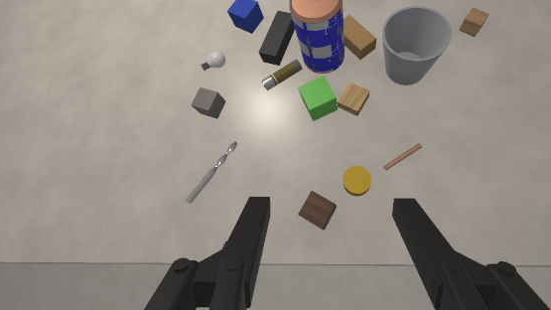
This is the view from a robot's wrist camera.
1. How much should the hand move in the plane perpendicular to the gripper's axis to point right at the cup? Reply in plain English.
Shift it 14.2 cm right and 6.2 cm up.
2. What forward distance along the gripper's pointing direction separates the fingertips from the cube at pixel (x=318, y=97)? Reply in plain English.
Around 28.6 cm forward.
3. how far forward must the claw go to be level with the cup
Reply in plain English.
Roughly 34.0 cm.
4. Please tell me how far I should go up or down in the gripper's own frame to center on the can at pixel (x=319, y=25). Reply in plain English.
Should be 8.3 cm up.
